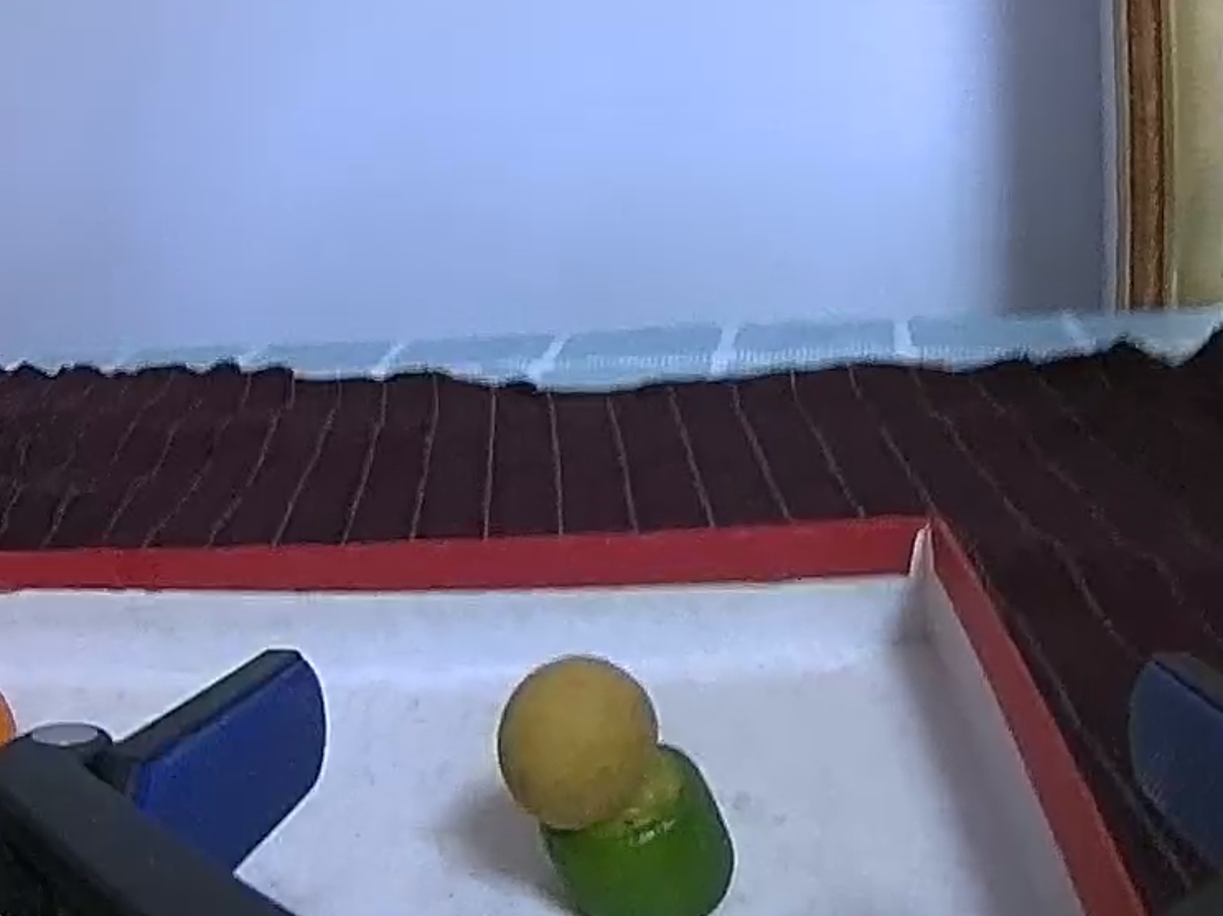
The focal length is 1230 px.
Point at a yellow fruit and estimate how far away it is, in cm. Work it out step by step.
Pixel: (582, 732)
Endpoints: (498, 743), (658, 743)
Span in the image = 658 - 498 = 160 px
Actual span ≈ 2.7 cm
Distance = focal length * actual span / span in the image = 1230 * 2.7 / 160 = 20.8 cm
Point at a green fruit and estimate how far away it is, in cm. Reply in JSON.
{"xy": [646, 873], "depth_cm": 20.0}
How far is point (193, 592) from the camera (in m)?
0.301
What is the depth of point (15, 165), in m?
0.983
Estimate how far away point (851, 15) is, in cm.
82.7
